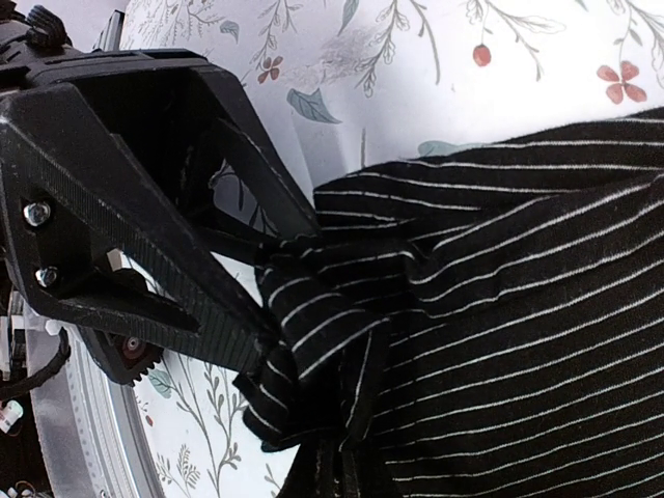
How far back from the lens is the surface at (576, 283) (mm)? Format: JSON -> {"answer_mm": 68}
Would you say the surface at (485, 136) lies more than 100mm from where the camera is? Format: JSON -> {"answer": false}
camera to the surface at (573, 371) distance pls
In mm, please. Format: JSON -> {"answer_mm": 65}
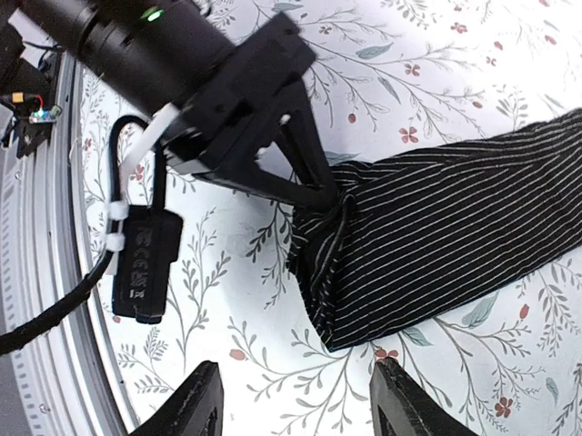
How far back from the lens is the surface at (539, 143) (mm)? Format: JSON -> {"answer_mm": 171}
Would you say the surface at (326, 53) lies more than 100mm from where the camera is? Format: JSON -> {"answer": true}
camera to the surface at (415, 28) distance pls
In mm, please. Format: JSON -> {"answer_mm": 225}
